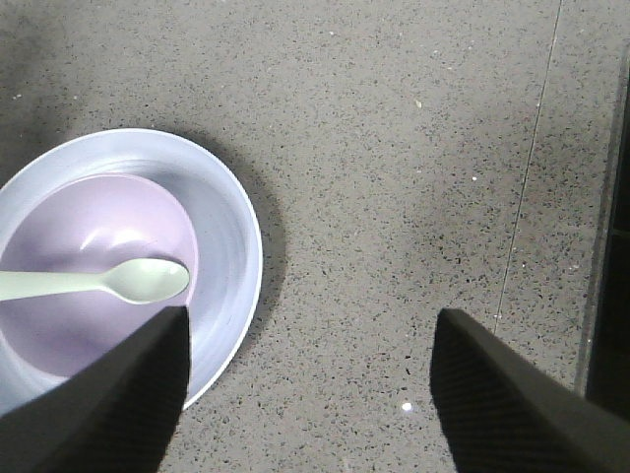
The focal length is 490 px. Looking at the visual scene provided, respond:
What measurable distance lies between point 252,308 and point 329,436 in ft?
0.316

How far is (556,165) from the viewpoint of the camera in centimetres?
37.1

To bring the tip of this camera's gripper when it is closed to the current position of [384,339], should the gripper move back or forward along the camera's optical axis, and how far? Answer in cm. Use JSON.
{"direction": "forward", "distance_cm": 21.6}

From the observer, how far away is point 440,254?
1.164 ft

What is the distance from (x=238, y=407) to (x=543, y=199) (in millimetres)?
266

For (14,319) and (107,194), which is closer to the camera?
(14,319)

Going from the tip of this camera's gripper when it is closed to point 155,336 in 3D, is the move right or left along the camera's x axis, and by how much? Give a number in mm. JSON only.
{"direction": "left", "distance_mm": 32}

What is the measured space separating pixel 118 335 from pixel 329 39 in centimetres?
30.1

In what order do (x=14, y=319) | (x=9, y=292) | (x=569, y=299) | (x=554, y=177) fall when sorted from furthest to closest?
(x=554, y=177) > (x=569, y=299) > (x=14, y=319) > (x=9, y=292)

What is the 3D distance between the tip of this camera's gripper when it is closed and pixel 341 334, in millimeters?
227

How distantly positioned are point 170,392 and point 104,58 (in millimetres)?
440

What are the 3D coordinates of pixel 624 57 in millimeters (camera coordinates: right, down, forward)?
(254, -134, 400)

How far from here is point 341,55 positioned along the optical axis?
1.407ft

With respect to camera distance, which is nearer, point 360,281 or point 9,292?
point 9,292

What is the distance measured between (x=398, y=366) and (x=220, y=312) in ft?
0.420

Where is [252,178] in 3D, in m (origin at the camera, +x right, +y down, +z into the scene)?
(-0.050, -0.034, 0.393)

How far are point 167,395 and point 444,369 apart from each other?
2.26 inches

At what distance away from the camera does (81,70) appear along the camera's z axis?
1.496ft

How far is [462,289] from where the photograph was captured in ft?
1.129

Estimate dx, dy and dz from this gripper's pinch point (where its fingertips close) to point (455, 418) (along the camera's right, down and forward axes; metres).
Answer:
(0.028, 0.010, -0.021)

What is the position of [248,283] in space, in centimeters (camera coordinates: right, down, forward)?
(-4.6, 4.4, 34.1)

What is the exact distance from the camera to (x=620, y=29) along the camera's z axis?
0.410 metres

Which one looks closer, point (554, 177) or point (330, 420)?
point (330, 420)

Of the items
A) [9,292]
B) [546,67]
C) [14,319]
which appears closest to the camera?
[9,292]

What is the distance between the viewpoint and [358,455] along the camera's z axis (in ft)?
1.023

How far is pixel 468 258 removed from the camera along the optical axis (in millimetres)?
352

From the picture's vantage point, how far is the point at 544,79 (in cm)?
39.9
